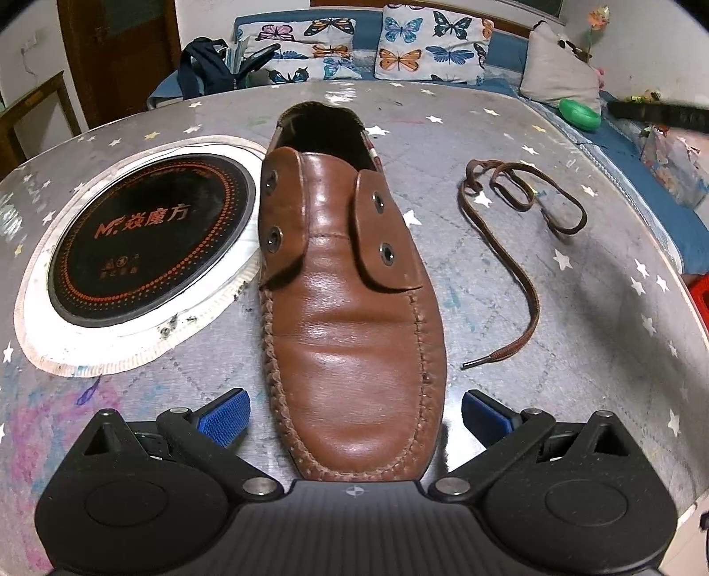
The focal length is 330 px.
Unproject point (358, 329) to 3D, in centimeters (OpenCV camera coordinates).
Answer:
(0.2, 0.9, 13.3)

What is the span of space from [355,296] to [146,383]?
137mm

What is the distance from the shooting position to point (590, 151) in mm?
1129

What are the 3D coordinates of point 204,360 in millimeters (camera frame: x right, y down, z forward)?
(-87, 31, 174)

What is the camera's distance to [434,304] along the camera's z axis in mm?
165

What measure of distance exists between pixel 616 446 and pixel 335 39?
6.022 ft

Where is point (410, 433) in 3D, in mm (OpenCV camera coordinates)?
(23, 51, 124)

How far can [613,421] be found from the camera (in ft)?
0.236

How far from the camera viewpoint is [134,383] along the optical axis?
0.162 metres

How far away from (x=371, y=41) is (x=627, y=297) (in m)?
1.782

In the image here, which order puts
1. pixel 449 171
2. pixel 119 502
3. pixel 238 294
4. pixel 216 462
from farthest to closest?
pixel 449 171
pixel 238 294
pixel 216 462
pixel 119 502

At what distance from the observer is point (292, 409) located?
0.394ft

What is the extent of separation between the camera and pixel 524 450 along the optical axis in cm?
6.9

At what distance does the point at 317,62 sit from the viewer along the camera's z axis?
4.099ft

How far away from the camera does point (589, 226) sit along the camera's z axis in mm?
274

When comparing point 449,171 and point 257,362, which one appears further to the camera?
point 449,171

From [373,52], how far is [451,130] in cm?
150.4

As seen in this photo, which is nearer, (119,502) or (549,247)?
(119,502)

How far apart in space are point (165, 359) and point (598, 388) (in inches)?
11.09

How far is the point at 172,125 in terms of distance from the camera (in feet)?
1.166

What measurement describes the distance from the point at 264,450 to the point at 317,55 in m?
1.725

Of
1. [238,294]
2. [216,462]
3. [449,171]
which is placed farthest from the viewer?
[449,171]
